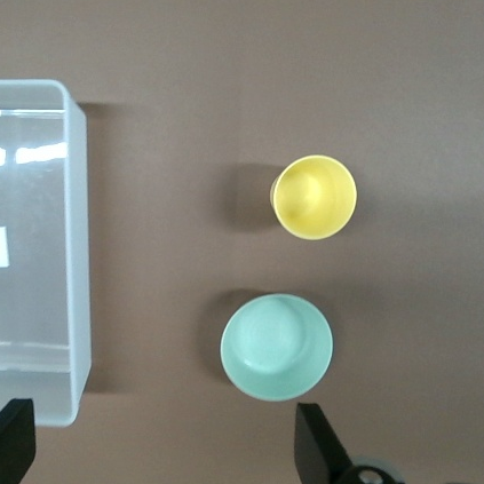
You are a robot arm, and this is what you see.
Prompt: To line the hand up with the cup at column 312, row 192, how far left or right, and how far up or down?
A) right 14 centimeters, down 11 centimeters
B) left 14 centimeters, up 11 centimeters
C) right 14 centimeters, up 11 centimeters
D) left 14 centimeters, down 11 centimeters
Response: C) right 14 centimeters, up 11 centimeters

